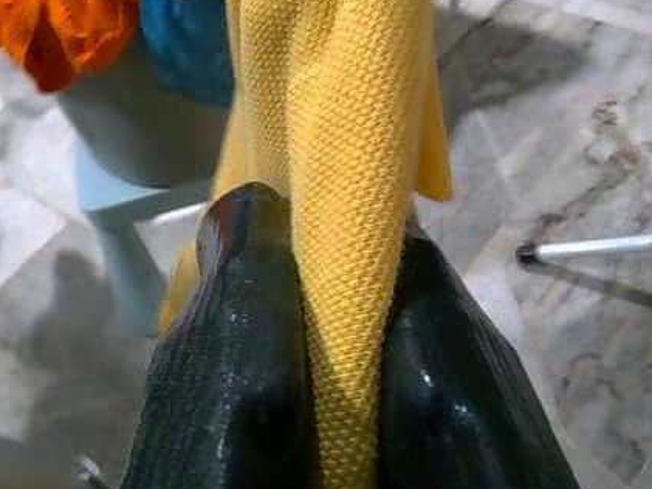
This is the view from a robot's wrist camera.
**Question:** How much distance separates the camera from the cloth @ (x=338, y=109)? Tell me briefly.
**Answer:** Estimated at 6.8 cm.

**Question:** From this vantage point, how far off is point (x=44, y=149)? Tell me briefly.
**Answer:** 115.0 cm.

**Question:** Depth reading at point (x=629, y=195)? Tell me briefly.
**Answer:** It's roughly 103.0 cm from the lens.

